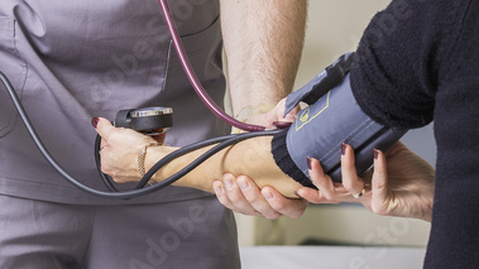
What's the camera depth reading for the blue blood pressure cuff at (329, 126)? 113 centimeters
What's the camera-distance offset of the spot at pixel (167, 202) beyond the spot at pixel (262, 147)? 21 centimeters
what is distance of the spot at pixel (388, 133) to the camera 112 centimeters
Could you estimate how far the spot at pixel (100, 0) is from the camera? 140 centimeters
